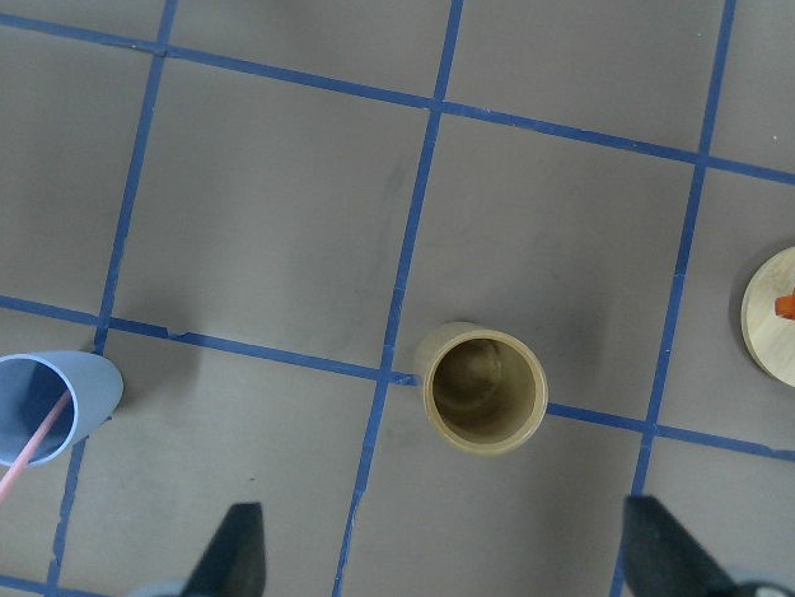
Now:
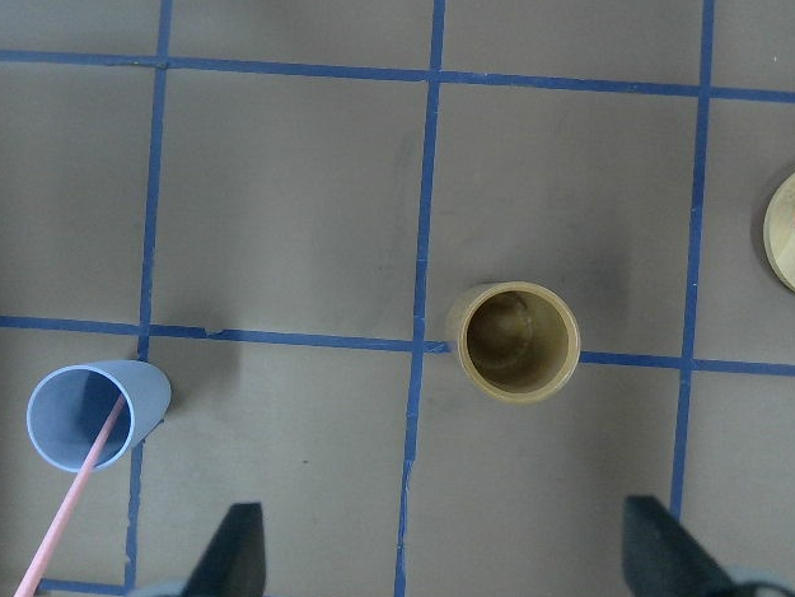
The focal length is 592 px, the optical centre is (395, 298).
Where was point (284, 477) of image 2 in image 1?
[228, 493]
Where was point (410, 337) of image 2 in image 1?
[377, 365]
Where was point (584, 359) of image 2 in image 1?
[549, 411]
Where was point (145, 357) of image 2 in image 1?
[101, 350]
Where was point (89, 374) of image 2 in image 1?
[36, 365]
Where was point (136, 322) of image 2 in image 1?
[97, 313]
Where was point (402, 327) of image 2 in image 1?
[371, 354]
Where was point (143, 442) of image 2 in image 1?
[86, 438]
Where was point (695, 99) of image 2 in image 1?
[691, 166]
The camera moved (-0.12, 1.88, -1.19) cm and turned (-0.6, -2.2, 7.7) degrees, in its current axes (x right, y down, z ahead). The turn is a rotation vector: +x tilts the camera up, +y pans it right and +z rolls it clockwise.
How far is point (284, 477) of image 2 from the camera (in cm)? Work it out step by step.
Match in image 1: (228, 493)
Lens distortion: small
With the camera's turn undone = (228, 493) rotated by (0.6, 2.2, -7.7) degrees = (280, 503)
Shift in y = 503 − 477 = 26 px
Pixels from centre = 503 − 298 = 205 px
Depth = (focal length × move down − pixels from centre × move ahead) ÷ shift = (592 × 1.88 − 205 × (-1.19)) ÷ 26 = (1112.96 − (-243.95)) ÷ 26 = 1356.91 ÷ 26 = 52.2 cm
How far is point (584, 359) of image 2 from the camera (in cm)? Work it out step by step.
Match in image 1: (549, 411)
Lens distortion: small
With the camera's turn undone = (549, 411) rotated by (0.6, 2.2, -7.7) degrees = (587, 382)
Shift in y = 382 − 359 = 23 px
Pixels from centre = 382 − 298 = 84 px
Depth = (focal length × move down − pixels from centre × move ahead) ÷ shift = (592 × 1.88 − 84 × (-1.19)) ÷ 23 = (1112.96 − (-99.96)) ÷ 23 = 1212.92 ÷ 23 = 52.7 cm
